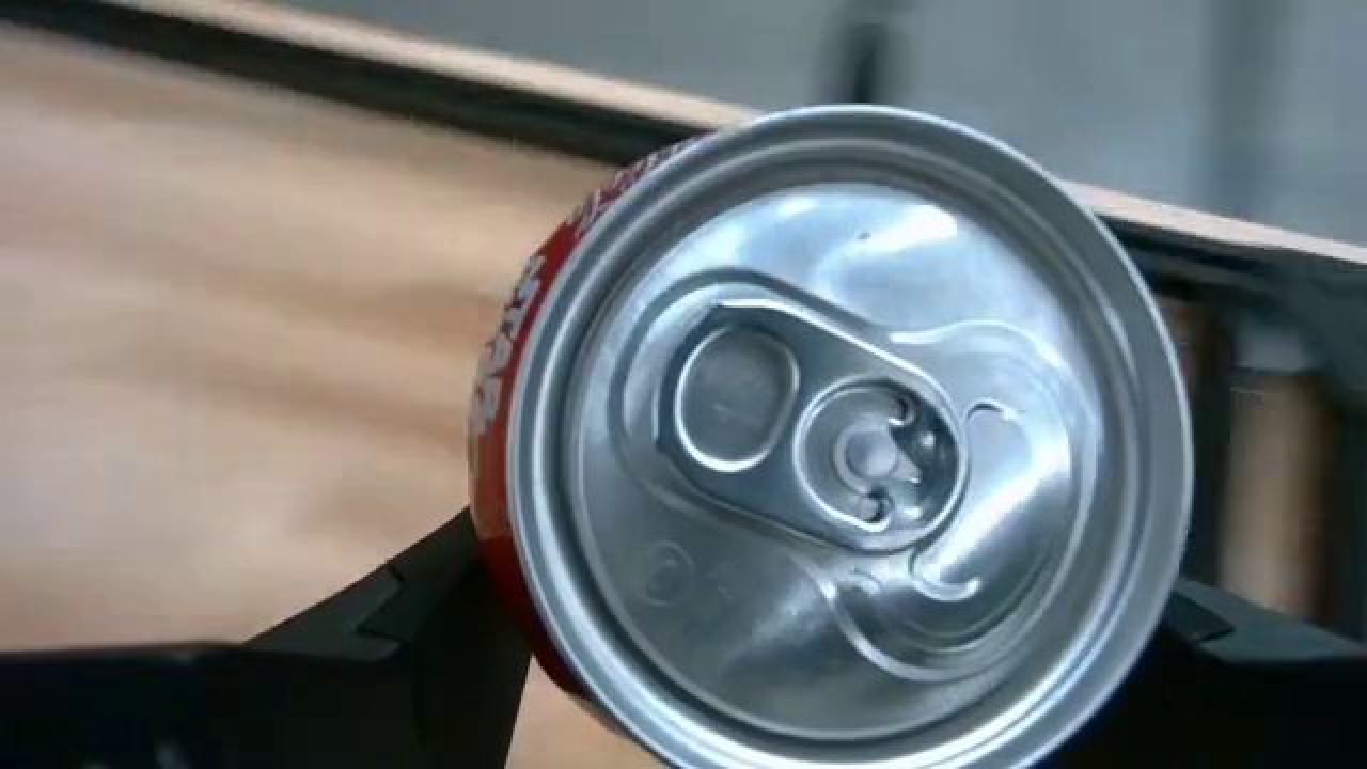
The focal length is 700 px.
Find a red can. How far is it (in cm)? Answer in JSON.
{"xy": [834, 436], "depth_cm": 6.5}
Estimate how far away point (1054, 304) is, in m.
0.067
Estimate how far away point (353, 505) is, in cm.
27.5
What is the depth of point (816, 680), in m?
0.061
